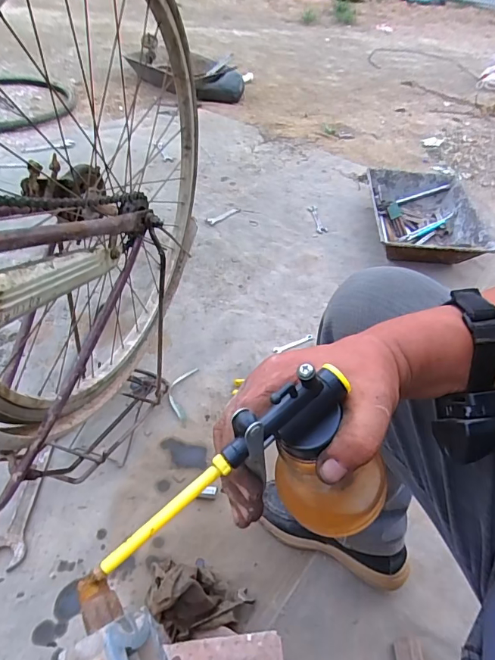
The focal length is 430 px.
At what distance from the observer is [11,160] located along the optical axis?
5.274 feet

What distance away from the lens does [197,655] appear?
523mm

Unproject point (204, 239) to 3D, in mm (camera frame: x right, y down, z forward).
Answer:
(-132, -279, 1311)

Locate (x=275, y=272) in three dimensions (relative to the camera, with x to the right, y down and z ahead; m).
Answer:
(0.080, -0.166, 1.238)

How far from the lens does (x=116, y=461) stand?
802 mm

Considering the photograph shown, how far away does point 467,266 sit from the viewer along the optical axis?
1.296m

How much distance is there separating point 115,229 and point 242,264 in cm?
73.5

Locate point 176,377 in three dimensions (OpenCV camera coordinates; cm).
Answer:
(-15.7, 10.5, 94.3)

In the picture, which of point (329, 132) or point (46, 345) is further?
point (329, 132)

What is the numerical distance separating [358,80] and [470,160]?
3.307 feet

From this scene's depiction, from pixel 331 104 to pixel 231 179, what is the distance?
3.021ft

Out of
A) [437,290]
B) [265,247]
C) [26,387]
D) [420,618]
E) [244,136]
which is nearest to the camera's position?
[437,290]

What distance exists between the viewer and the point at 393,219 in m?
1.371

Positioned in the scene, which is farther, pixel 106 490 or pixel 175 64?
pixel 106 490

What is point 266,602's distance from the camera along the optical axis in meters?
0.659

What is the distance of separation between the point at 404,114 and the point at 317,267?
48.62 inches

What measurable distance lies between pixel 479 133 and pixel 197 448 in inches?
73.77

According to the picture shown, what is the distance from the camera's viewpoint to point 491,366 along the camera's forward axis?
0.306m

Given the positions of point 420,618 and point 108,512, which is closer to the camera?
point 420,618

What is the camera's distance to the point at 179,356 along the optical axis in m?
0.983

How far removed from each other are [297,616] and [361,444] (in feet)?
1.890

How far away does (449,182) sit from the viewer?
4.719 ft

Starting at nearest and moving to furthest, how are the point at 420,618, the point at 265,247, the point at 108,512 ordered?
the point at 420,618, the point at 108,512, the point at 265,247
